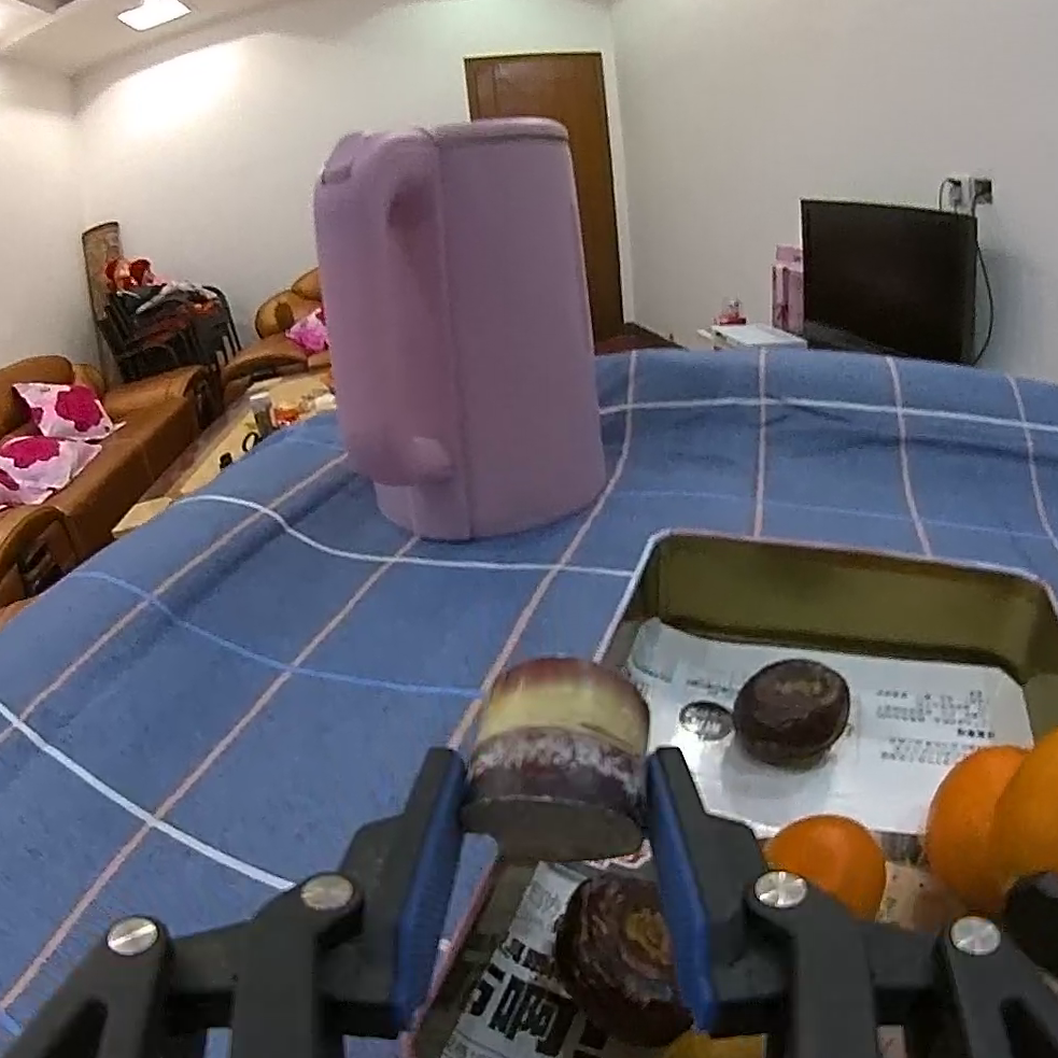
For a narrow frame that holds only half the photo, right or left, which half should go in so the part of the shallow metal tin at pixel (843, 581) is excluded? Left
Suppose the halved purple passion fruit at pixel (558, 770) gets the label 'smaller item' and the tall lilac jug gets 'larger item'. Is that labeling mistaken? No
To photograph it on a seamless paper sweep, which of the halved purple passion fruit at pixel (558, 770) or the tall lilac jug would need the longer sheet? The tall lilac jug
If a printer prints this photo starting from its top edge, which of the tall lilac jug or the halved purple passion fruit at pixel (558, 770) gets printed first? The tall lilac jug
